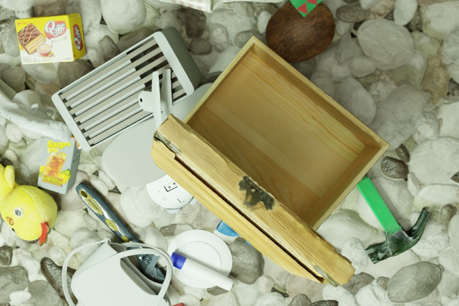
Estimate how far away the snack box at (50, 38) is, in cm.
90.3
